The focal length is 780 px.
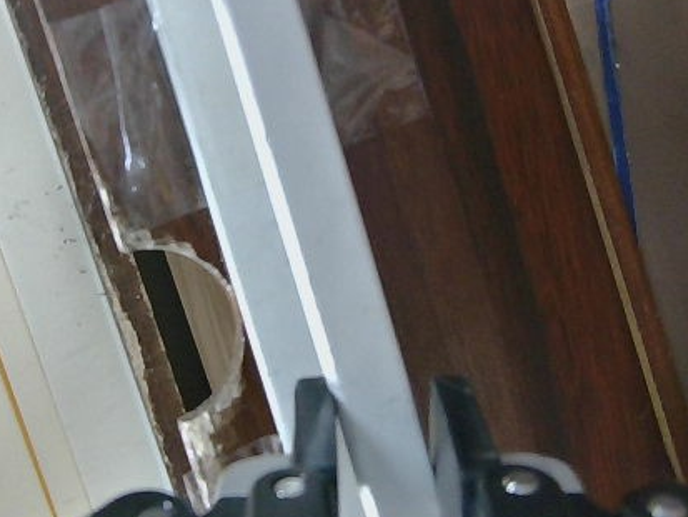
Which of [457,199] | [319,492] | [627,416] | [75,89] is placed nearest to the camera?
[319,492]

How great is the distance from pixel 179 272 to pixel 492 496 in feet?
0.60

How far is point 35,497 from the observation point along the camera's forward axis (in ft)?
0.88

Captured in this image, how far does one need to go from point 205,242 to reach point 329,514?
7.06 inches

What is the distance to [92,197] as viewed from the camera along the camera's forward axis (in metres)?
0.27

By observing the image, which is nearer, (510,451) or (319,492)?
(319,492)

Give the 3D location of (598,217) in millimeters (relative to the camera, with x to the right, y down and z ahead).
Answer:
(104, -17, 321)

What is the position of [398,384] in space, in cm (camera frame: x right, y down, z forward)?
(1.0, 2.3, 14.5)

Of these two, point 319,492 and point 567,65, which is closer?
point 319,492

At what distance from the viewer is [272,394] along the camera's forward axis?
0.17m

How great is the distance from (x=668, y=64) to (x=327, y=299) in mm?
198

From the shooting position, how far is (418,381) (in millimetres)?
300

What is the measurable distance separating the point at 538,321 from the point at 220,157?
19.0 cm

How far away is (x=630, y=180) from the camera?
0.32 metres

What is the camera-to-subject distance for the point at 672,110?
0.936 feet

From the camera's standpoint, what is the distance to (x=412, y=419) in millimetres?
147

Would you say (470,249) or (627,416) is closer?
(470,249)

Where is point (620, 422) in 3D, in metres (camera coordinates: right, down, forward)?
(0.113, 0.067, 0.326)

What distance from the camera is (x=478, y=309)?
30.7 cm

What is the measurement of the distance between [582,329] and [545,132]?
8.1 cm

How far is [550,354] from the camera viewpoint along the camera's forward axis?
12.43 inches

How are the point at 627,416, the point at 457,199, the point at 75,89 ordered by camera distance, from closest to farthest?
1. the point at 75,89
2. the point at 457,199
3. the point at 627,416

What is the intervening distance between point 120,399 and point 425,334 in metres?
0.11
